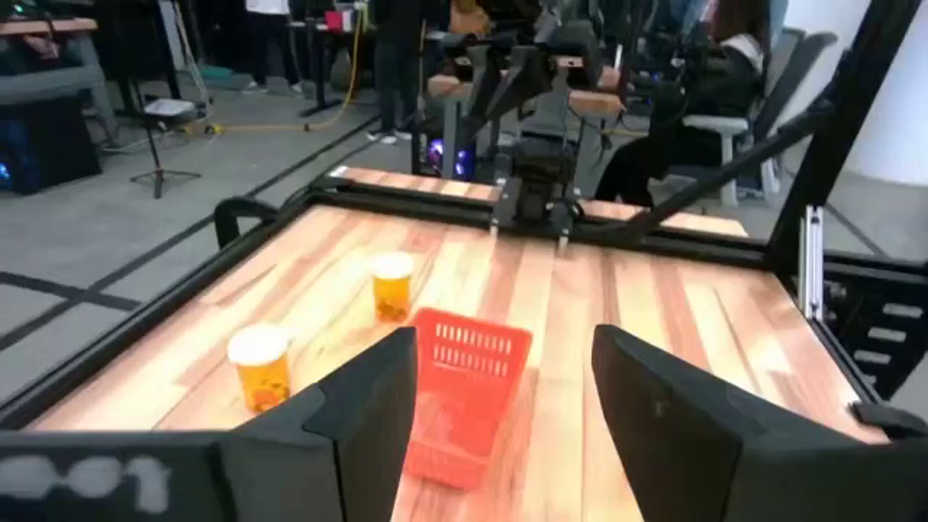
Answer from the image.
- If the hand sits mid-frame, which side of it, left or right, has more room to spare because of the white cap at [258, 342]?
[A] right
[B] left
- [A]
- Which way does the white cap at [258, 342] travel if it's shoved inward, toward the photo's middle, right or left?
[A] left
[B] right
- [B]
